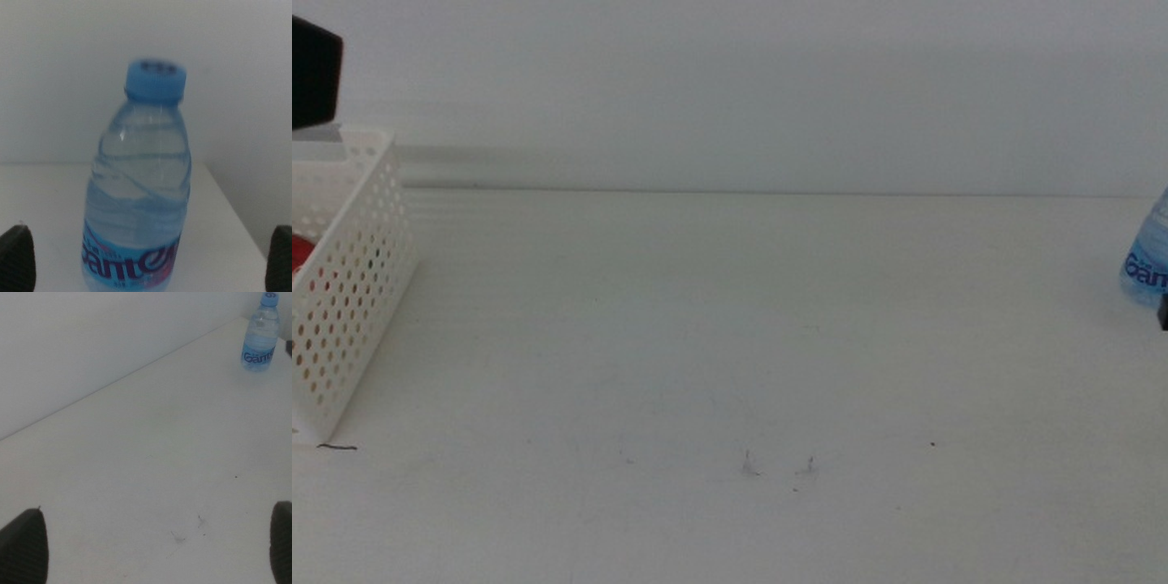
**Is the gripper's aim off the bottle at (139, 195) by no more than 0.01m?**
no

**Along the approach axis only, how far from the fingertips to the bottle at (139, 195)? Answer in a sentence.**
Moving straight along its axis, the tool tip reaches the level of the bottle at (139, 195) after 0.080m.

